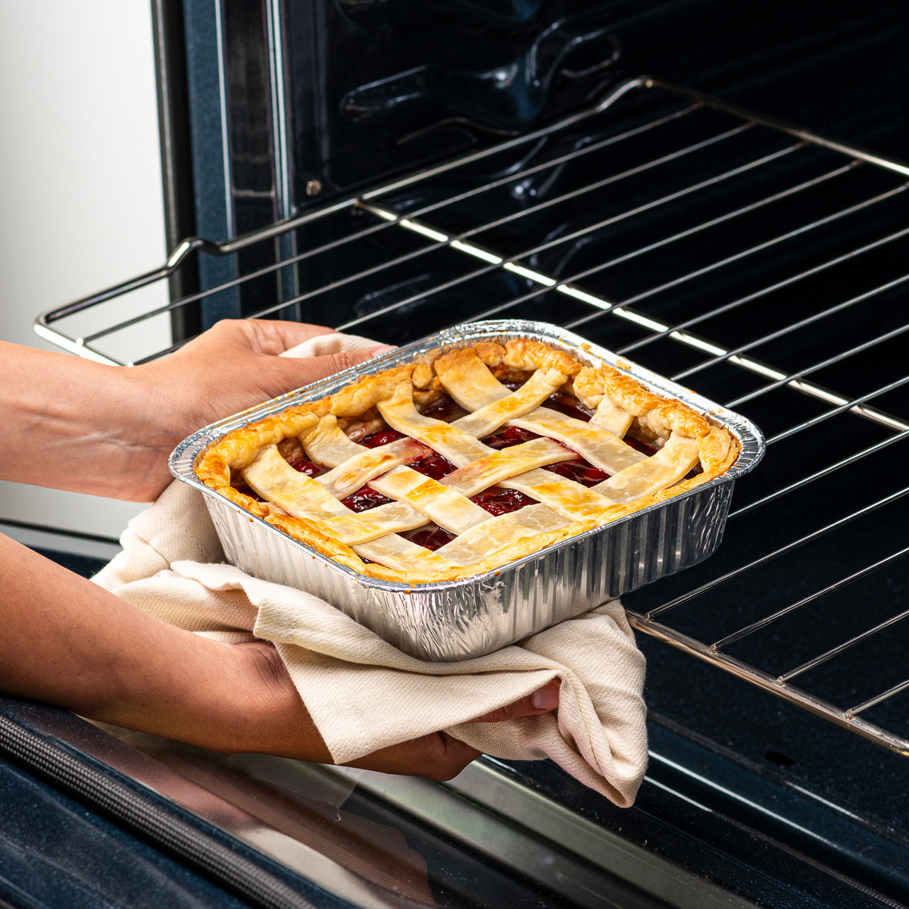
From the camera's viewpoint, the farther of the aluminum foil pan seen at (x=510, y=583) and the foil pan rim seen at (x=454, y=342) is the foil pan rim.
From the camera's viewpoint, the farther of the golden brown crust seen at (x=428, y=390) and the folded cloth towel seen at (x=385, y=676) is the golden brown crust.
From the camera's viewpoint, the farther of the surface at (x=462, y=341) and the surface at (x=326, y=590) is the surface at (x=462, y=341).
From the lens, the baked pie seen at (x=463, y=459) is about thirty-six inches away.
The distance from the surface at (x=326, y=590) to the aluminum foil pan seen at (x=510, y=583) is three inches.
